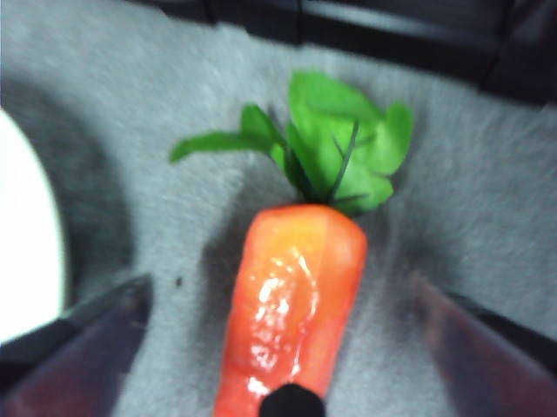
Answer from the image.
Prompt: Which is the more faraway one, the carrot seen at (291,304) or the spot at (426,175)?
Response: the spot at (426,175)

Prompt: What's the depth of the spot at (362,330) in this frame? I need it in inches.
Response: 5.6 inches

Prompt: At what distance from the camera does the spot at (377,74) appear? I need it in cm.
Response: 16.0 centimetres

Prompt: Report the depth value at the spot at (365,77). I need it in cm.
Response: 16.1 centimetres

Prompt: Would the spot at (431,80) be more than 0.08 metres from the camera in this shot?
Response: yes

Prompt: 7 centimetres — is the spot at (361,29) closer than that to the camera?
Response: no

